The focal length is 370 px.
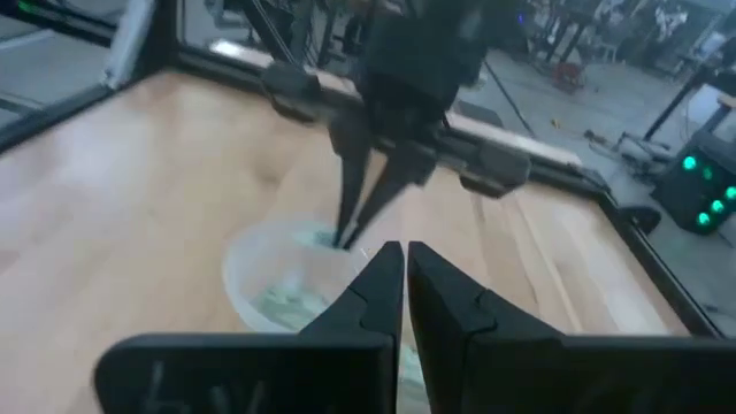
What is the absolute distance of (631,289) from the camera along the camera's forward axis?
1.465 feet

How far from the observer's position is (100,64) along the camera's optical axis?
484 mm

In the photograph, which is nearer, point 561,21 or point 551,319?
point 551,319

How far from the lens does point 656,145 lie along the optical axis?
3475mm

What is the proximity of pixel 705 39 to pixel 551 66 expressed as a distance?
131.9 centimetres

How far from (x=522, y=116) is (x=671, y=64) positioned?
1.884m

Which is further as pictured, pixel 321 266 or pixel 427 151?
pixel 321 266

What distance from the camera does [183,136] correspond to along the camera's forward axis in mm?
426

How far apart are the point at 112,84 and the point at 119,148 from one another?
139mm

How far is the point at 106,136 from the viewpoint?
1.265 feet

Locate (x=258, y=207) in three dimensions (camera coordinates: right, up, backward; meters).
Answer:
(-0.106, -0.001, -0.368)

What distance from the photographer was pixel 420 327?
3.64 inches

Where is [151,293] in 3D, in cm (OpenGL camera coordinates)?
(-15.3, -6.2, -26.4)

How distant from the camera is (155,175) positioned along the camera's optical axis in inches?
14.22

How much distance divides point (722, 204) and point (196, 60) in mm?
3498

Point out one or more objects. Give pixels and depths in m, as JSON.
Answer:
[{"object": "bin", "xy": [259, 282], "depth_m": 0.286}]

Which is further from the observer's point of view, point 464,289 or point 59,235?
point 59,235

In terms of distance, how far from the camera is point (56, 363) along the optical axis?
0.698 ft
